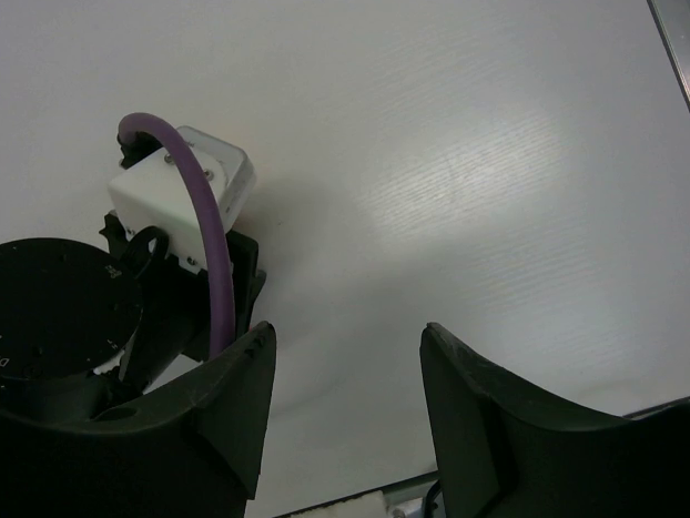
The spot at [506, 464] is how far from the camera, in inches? 2.7 inches.
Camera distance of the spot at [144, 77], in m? 0.367 meters.
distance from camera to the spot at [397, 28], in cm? 32.7 centimeters.
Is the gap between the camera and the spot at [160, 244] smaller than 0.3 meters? Yes.
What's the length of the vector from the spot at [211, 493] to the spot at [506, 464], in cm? 5.3 centimeters.
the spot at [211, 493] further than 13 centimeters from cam No.
